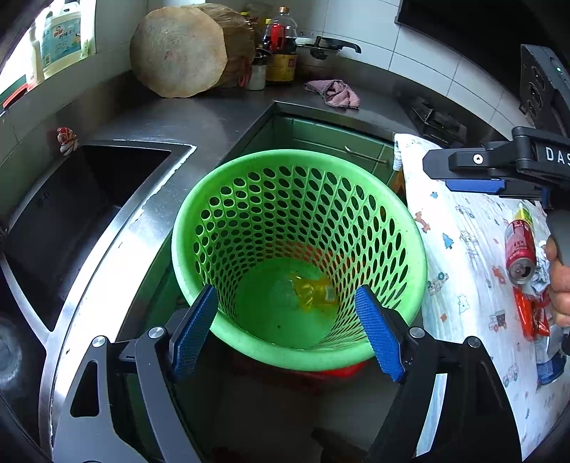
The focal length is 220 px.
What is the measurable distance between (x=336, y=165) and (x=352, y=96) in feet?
1.358

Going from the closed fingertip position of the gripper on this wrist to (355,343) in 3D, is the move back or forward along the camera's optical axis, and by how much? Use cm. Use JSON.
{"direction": "forward", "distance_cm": 2.1}

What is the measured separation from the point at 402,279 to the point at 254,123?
0.381 m

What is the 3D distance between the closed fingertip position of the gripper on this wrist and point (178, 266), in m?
0.096

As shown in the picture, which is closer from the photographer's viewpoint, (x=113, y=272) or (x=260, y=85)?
(x=113, y=272)

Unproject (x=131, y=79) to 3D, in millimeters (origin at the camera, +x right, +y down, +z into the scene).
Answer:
(-504, -490, 448)

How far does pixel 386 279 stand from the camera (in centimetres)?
25.0

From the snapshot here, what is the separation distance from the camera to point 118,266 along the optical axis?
18.2cm

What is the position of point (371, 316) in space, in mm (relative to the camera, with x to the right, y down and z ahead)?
(39, 41, 92)

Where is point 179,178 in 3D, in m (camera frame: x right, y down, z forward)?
(-0.150, -0.072, 0.276)

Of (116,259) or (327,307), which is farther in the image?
(327,307)

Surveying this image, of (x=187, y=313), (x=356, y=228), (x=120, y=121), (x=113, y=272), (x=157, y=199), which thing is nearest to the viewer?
(x=187, y=313)

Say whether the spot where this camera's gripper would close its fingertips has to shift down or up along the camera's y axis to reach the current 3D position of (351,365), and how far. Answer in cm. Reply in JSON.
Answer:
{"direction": "down", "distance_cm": 6.4}

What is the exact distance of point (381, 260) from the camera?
0.912 ft

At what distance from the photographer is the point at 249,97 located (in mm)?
510

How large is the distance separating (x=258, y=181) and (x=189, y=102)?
1.263 feet

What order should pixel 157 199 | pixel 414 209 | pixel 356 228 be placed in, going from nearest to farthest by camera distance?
pixel 157 199, pixel 356 228, pixel 414 209

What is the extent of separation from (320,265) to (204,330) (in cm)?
34.8

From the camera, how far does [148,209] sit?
0.770 feet

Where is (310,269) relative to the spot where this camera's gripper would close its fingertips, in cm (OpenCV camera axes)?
(4.7, 4.4, 30.4)

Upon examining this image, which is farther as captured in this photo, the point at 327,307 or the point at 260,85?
the point at 260,85

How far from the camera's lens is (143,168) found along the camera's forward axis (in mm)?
344

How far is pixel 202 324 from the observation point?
3.60 inches

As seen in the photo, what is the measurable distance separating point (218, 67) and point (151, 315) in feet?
1.726

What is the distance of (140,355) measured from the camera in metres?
0.056

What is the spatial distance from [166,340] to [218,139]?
353mm

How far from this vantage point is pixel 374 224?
289 millimetres
